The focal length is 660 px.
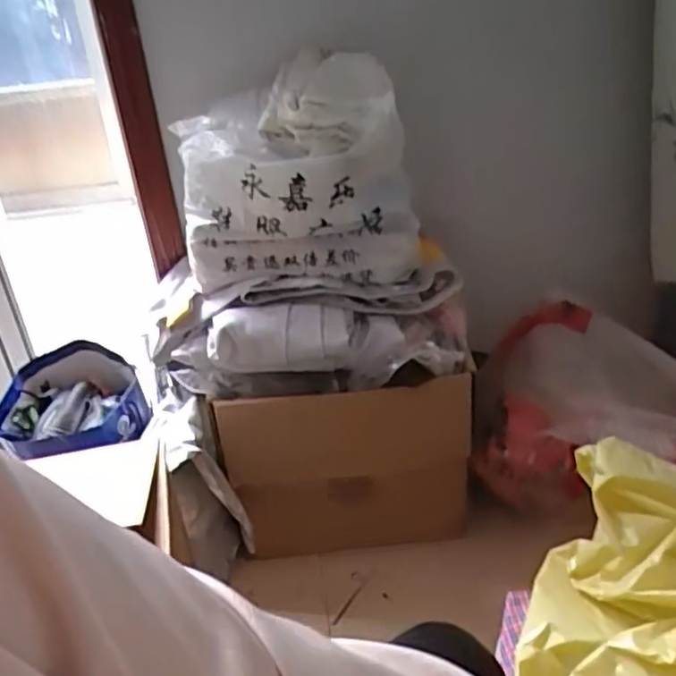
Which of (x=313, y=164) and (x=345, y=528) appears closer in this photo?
(x=313, y=164)

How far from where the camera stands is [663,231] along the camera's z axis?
1098mm

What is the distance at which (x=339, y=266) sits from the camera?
1.048 metres

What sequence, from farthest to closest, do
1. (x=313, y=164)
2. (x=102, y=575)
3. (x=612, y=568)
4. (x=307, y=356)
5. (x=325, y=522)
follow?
(x=325, y=522) → (x=307, y=356) → (x=313, y=164) → (x=612, y=568) → (x=102, y=575)

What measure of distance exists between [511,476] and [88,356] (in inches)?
32.07

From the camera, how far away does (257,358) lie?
3.262 feet

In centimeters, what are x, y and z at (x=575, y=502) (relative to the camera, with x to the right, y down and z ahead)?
(37.6, 26.1, 104.1)

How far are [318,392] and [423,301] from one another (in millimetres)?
225

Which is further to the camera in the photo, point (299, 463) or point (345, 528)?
point (345, 528)

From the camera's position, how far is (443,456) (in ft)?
3.425

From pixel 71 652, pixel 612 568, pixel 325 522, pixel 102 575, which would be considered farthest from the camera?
pixel 325 522

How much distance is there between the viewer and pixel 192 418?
105.8 cm

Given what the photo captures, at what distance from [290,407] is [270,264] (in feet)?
0.740

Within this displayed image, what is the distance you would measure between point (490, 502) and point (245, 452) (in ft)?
1.400

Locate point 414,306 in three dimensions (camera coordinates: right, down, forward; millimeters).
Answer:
(123, -51, 1061)

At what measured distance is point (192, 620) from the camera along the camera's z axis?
9.43 inches

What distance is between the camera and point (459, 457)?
106.3 centimetres

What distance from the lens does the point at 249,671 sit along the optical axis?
0.784 feet

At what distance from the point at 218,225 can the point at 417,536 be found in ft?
2.131

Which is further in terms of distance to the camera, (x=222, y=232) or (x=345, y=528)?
(x=345, y=528)

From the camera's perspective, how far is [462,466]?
3.554ft

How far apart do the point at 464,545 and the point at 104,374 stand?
0.755 m

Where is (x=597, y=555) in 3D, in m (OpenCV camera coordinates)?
(0.242, 0.203, 0.613)
